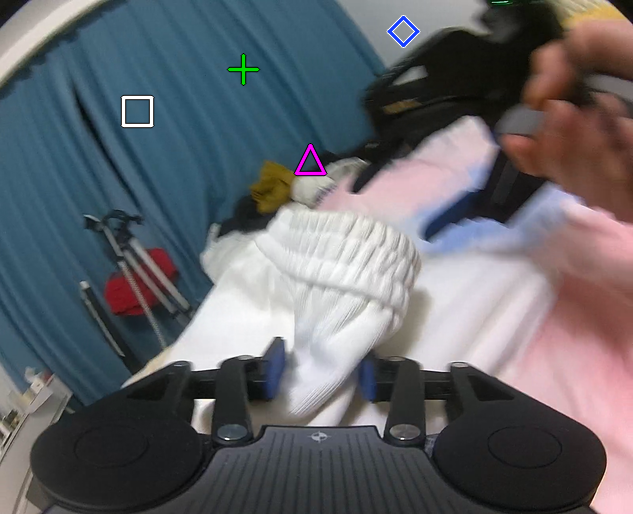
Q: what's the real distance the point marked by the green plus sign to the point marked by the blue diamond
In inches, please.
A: 31.5 inches
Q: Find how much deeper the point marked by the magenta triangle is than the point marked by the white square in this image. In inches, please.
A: 14.2 inches
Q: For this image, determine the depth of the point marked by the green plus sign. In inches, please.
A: 41.7 inches
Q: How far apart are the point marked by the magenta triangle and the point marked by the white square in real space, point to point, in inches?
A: 32.7 inches
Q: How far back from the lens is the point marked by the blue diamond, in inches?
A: 40.9 inches
